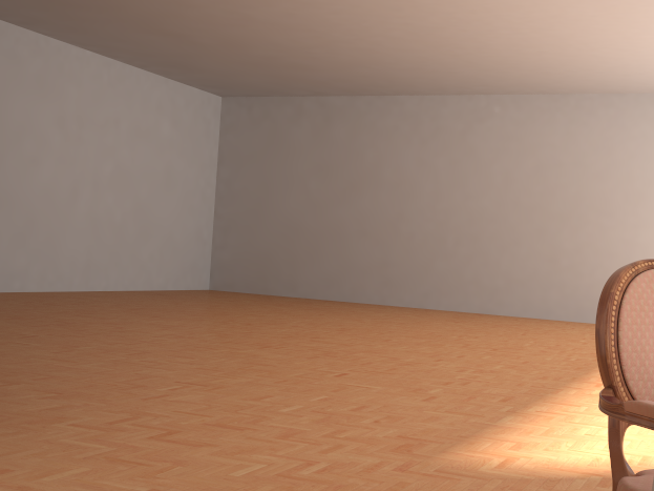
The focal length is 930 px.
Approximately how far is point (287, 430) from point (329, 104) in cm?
1420

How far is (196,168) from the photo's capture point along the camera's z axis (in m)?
18.7

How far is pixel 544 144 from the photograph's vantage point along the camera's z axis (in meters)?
16.5

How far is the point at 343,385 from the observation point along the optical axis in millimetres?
6396

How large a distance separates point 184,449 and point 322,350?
15.0 feet

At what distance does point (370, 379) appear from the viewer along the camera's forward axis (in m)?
6.81

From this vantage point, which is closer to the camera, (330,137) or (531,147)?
(531,147)

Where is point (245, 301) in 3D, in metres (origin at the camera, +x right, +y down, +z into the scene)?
(-1.40, 0.96, 16.00)

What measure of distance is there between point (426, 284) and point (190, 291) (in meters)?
4.56

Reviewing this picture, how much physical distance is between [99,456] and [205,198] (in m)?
15.4

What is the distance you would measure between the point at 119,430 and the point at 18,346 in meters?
3.40

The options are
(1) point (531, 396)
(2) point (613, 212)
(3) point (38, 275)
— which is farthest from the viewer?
(2) point (613, 212)

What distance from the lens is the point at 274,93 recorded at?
60.5 feet

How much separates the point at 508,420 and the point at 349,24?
8.28 m

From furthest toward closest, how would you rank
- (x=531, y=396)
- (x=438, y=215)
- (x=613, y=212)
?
(x=438, y=215), (x=613, y=212), (x=531, y=396)

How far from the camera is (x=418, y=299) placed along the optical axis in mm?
17418

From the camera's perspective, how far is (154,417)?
15.6 ft

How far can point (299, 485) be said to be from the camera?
11.7ft

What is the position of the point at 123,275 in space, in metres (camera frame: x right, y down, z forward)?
(-3.64, 0.55, 16.74)

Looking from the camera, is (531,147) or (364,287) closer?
(531,147)

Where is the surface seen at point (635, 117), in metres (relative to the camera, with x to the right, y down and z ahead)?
(5.30, -2.20, 15.88)

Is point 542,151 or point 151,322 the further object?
point 542,151

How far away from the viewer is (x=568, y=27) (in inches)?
469
